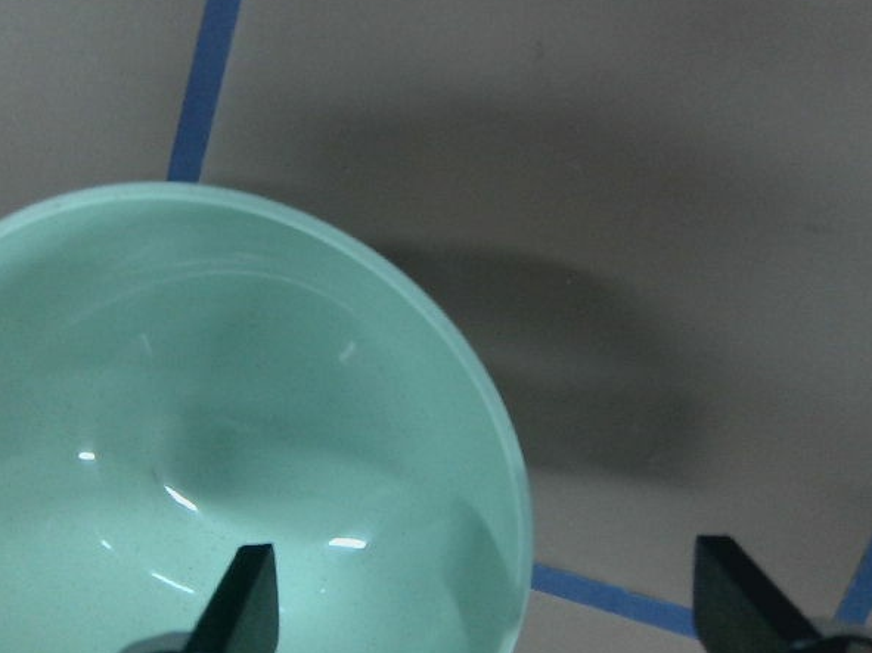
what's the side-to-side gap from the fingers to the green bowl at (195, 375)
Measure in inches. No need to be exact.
3 to the left

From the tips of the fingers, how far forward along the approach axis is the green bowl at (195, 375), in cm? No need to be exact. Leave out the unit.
4

